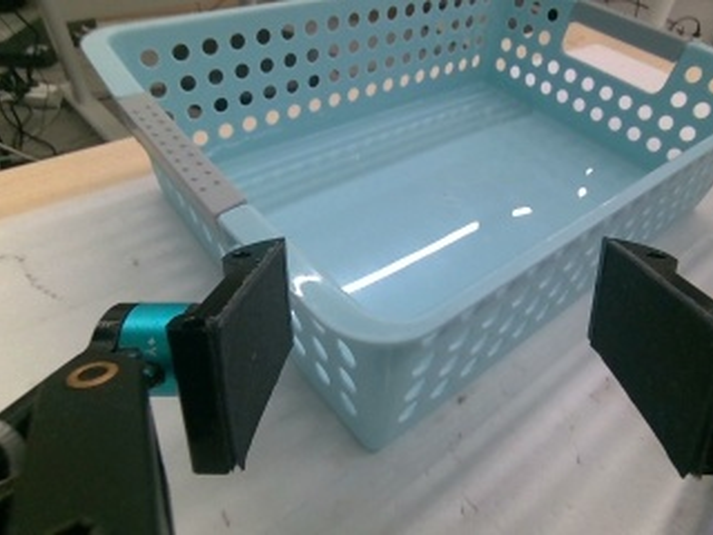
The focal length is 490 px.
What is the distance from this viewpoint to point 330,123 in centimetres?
33.2

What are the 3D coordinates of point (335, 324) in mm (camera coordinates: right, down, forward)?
(-4, 13, 109)

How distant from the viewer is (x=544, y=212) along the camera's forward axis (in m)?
0.285

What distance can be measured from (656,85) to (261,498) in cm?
48.8

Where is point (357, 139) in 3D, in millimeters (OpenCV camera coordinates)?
(1, -87, 330)

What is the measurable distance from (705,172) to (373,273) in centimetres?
18.2

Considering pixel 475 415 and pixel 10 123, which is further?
pixel 10 123

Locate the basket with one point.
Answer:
(642, 212)

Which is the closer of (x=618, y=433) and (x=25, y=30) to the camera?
(x=618, y=433)

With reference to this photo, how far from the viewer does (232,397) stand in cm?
7.5

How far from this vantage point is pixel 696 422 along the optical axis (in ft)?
0.227

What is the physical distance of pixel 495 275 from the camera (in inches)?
5.15

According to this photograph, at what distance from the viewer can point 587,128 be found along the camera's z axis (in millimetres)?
345

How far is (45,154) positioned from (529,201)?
1.569 meters

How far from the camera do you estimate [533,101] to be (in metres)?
0.373

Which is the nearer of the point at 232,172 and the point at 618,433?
the point at 618,433

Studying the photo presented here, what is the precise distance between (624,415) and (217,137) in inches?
10.09

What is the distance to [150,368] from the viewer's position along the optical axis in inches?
3.05
